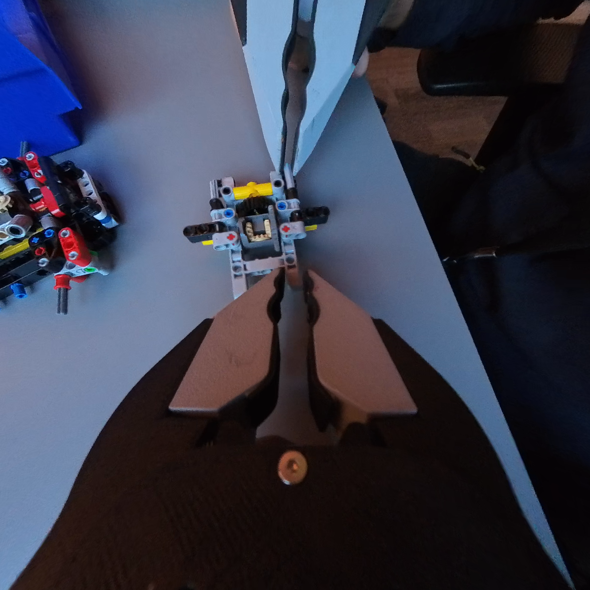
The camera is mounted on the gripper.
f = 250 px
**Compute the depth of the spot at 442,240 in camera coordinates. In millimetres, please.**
245 millimetres.

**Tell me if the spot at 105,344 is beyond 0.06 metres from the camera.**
Yes.

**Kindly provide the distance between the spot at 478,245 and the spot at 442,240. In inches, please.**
1.8 inches.

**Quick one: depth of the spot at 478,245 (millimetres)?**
202 millimetres.

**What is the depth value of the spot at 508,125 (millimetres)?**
333 millimetres.

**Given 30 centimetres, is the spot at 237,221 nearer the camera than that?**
Yes.

